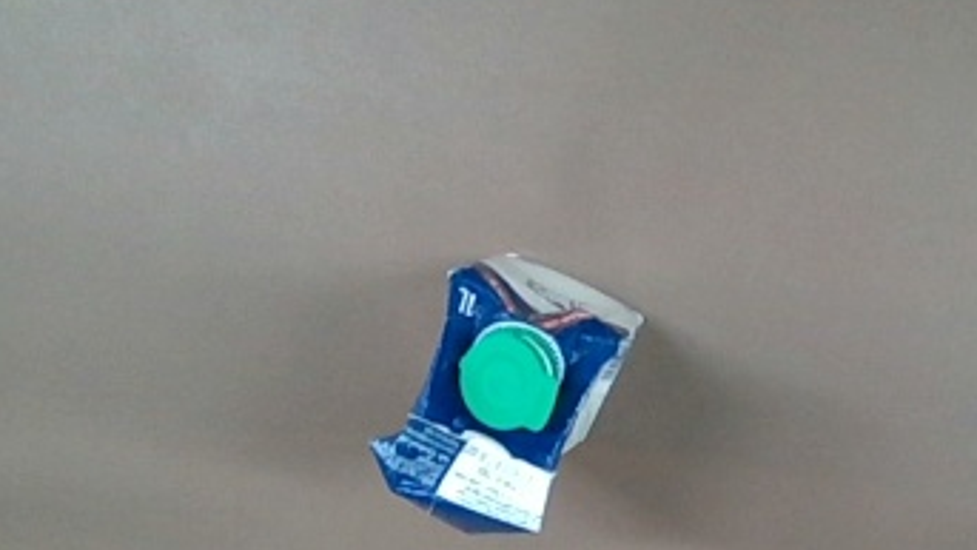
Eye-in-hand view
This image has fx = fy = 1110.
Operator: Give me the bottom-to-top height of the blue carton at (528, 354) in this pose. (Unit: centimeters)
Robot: I'd say 20.5 cm.
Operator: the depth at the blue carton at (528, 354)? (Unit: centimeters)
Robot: About 34.4 cm.
